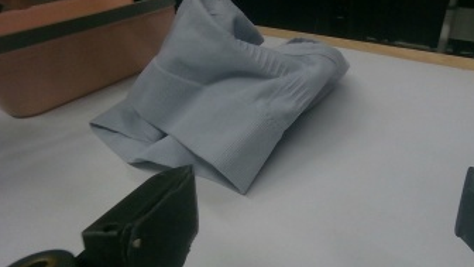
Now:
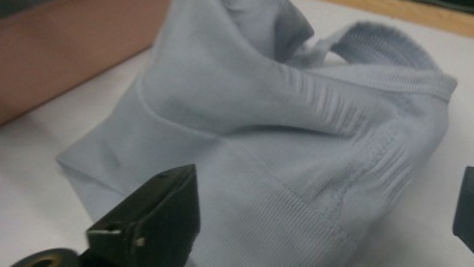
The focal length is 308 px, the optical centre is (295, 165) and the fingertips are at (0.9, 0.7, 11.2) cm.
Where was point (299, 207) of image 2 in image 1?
[245, 105]
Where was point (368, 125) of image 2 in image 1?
[286, 70]
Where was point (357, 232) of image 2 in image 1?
[278, 117]
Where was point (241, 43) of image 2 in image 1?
[214, 24]
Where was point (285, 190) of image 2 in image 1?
[238, 98]
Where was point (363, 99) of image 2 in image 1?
[282, 57]
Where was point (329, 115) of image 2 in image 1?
[263, 63]
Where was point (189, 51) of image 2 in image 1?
[186, 31]
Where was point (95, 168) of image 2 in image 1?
[118, 124]
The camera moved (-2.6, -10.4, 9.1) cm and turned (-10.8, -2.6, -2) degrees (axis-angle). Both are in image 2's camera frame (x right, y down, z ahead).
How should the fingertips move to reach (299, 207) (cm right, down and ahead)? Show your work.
In image 1: (245, 105)
Lens distortion: small
Corrected for the turn = (245, 105) rotated by (10.8, 2.6, 2) degrees = (260, 41)
Shift in y = 41 - 207 = -166 px
Pixels from centre = 41 - 165 = -124 px
Depth = (focal length * move down - pixels from centre * move ahead) / shift = (308 * (-10.4) - (-124) * 9.1) / (-166) = (-3203.2 - (-1128.4)) / (-166) = -2074.8 / (-166) = 12.5 cm
Right of the camera = (x - centre x) * depth / focal length = (299 - 295) * 12.5 / 308 = 0.2 cm
Down from the camera = (y - centre y) * depth / focal length = (207 - 165) * 12.5 / 308 = 1.7 cm
Offset = (right, down, depth) - fingertips = (0.2, 1.7, 12.5) - (0.9, 0.7, 11.2) = (-0.7, 1.0, 1.3) cm
Would closing now pinch that exact spot? maybe
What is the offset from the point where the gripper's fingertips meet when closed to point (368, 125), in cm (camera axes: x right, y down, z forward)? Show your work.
In image 1: (286, 70)
Lens distortion: small
Corrected for the turn = (286, 70) rotated by (10.8, 2.6, 2) degrees = (305, 2)
Shift in y = 2 - 125 = -123 px
Pixels from centre = 2 - 165 = -163 px
Depth = (focal length * move down - pixels from centre * move ahead) / shift = (308 * (-10.4) - (-163) * 9.1) / (-123) = (-3203.2 - (-1483.3)) / (-123) = -1719.9 / (-123) = 14.0 cm
Right of the camera = (x - centre x) * depth / focal length = (368 - 295) * 14.0 / 308 = 3.3 cm
Down from the camera = (y - centre y) * depth / focal length = (125 - 165) * 14.0 / 308 = -1.8 cm
Offset = (right, down, depth) - fingertips = (3.3, -1.8, 14.0) - (0.9, 0.7, 11.2) = (2.4, -2.5, 2.8) cm
Would closing now pinch that exact spot? no
